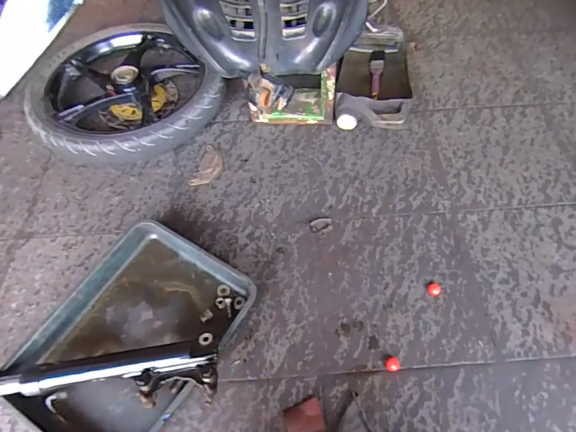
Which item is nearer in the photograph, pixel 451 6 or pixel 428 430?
pixel 428 430

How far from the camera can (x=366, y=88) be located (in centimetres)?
93.9

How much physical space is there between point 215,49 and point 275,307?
1.564 ft

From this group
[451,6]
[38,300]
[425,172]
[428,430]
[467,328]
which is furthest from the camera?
[451,6]

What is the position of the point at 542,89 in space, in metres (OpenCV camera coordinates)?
(0.649, -0.324, 0.916)

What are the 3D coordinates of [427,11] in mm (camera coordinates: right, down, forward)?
(427, -624, 1120)

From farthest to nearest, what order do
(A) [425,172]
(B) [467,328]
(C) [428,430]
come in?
(A) [425,172] > (B) [467,328] > (C) [428,430]

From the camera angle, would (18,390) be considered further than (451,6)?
No

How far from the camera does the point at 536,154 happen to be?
31.83 inches

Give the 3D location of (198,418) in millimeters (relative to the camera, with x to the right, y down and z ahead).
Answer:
(-140, 322, 614)

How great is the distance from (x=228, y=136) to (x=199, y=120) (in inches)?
3.14

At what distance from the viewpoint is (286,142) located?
893 millimetres

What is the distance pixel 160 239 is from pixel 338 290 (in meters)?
0.352

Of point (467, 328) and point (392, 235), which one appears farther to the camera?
point (392, 235)

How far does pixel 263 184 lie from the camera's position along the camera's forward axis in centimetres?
83.1

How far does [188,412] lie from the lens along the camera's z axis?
621 millimetres

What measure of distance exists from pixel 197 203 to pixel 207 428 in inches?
16.68

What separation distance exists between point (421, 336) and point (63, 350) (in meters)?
0.615

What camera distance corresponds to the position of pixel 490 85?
939 mm

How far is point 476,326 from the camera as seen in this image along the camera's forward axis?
2.098ft

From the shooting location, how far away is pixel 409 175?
0.816m

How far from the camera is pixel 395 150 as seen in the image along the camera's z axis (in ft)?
2.807

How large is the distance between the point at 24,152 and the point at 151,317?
0.540 metres
